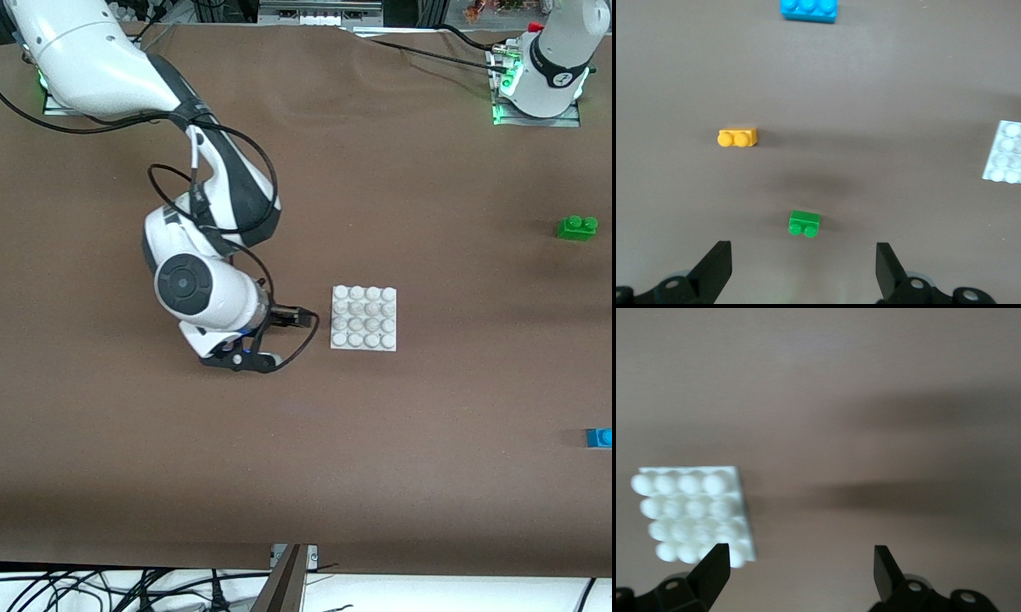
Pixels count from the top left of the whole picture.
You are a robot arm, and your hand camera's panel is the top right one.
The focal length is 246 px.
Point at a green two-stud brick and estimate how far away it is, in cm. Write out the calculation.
Location: (804, 223)
Opposite edges: (788, 221), (818, 226)
Size in the image = √((818 − 788)² + (226 − 221)²) = 30 px
Actual size ≈ 6.5 cm
Distance from the camera = focal length × actual size / size in the image = 246 × 6.5 / 30 = 53.3 cm
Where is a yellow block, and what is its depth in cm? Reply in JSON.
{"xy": [737, 137], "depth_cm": 45.9}
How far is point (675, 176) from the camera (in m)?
0.537
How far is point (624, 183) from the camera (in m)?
0.543
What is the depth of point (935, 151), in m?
0.514
